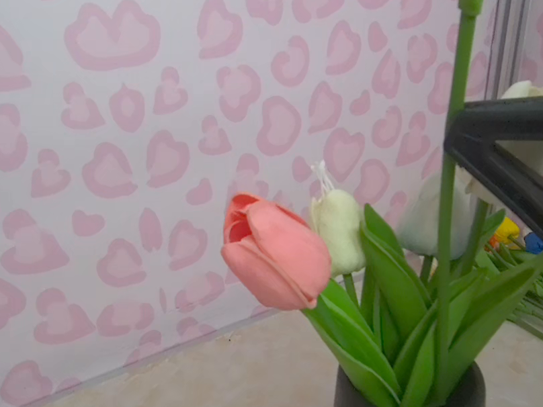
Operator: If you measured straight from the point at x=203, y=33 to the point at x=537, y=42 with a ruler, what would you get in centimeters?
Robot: 52.8 centimetres.
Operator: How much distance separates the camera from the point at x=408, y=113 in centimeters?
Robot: 72.8 centimetres.
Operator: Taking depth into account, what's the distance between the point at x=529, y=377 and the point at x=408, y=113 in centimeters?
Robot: 38.2 centimetres.
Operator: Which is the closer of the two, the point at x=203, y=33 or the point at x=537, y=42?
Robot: The point at x=203, y=33.
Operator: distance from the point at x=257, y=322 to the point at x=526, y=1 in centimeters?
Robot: 60.3 centimetres.
